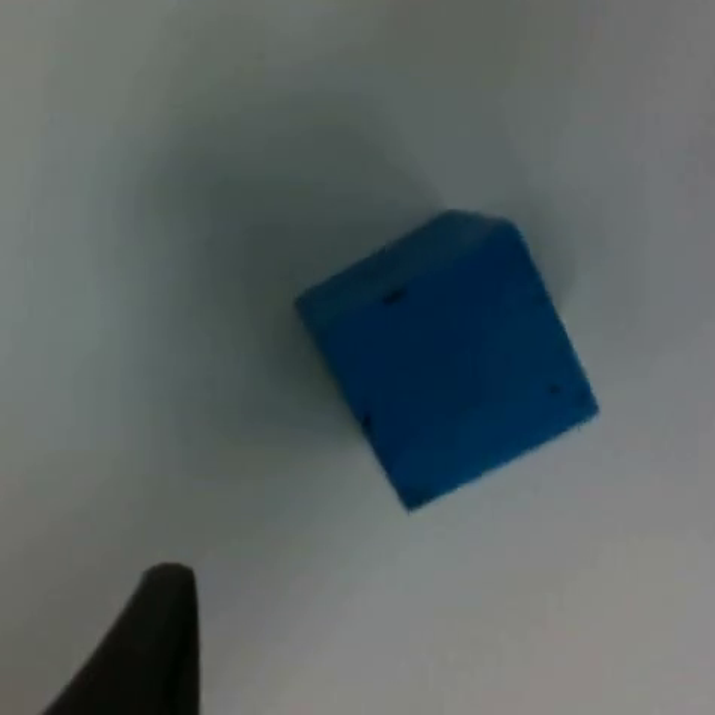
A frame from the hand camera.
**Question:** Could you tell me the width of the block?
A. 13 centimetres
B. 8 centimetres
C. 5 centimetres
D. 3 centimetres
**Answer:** C. 5 centimetres

